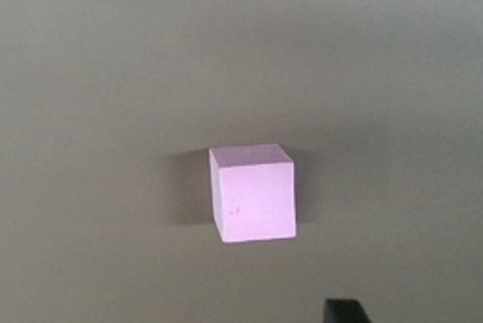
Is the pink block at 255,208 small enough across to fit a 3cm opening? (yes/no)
no
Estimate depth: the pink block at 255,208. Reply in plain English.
The distance between the lens and the pink block at 255,208 is 55.6cm.
